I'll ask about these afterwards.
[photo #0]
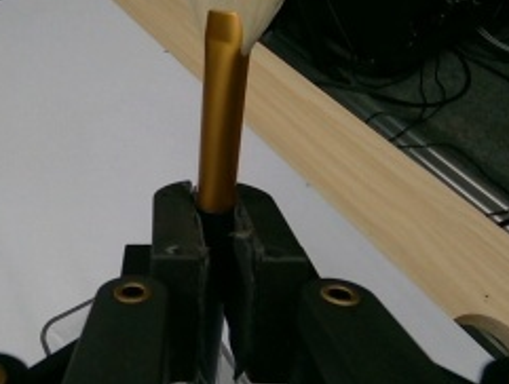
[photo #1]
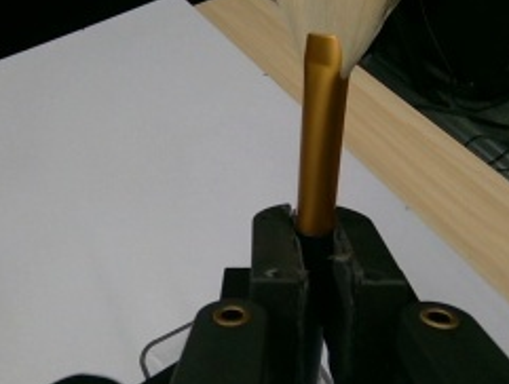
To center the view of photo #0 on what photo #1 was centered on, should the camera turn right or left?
Left
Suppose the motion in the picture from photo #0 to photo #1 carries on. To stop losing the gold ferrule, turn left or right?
Right
